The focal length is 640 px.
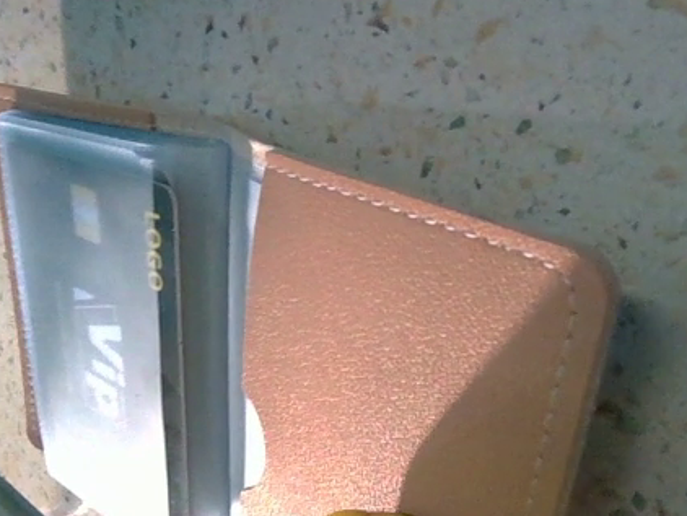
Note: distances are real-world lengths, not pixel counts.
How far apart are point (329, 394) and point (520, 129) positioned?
4.6cm

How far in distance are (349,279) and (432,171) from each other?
0.067 ft

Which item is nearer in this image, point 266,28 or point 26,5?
point 266,28

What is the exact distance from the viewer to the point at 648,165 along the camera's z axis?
7.4cm

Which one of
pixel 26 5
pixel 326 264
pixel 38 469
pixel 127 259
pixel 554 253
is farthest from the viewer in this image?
pixel 38 469

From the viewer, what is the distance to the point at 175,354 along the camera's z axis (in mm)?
120

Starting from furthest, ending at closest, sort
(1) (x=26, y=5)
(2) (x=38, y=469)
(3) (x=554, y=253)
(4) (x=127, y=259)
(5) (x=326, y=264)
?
(2) (x=38, y=469), (1) (x=26, y=5), (4) (x=127, y=259), (5) (x=326, y=264), (3) (x=554, y=253)

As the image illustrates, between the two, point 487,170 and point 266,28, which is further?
point 266,28

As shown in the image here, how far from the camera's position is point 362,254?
8.7 centimetres

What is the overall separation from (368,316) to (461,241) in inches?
0.71

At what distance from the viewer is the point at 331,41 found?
0.335 ft

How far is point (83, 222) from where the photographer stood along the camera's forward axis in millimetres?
128

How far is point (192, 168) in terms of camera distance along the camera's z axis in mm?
109

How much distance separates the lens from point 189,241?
11.2 cm

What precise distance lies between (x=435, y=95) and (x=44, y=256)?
97 mm

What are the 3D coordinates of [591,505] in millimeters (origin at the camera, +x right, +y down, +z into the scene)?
(35, 35, 87)

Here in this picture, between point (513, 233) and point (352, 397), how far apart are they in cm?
3.4

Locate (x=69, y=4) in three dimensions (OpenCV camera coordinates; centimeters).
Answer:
(-6.3, -5.8, 15.1)

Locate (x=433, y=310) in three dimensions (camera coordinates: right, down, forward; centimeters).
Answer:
(1.1, 0.7, 8.0)

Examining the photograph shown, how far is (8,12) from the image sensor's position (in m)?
0.172

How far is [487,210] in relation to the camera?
0.090 metres

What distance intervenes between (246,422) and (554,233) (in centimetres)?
6.2

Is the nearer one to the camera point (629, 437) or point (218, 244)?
point (629, 437)
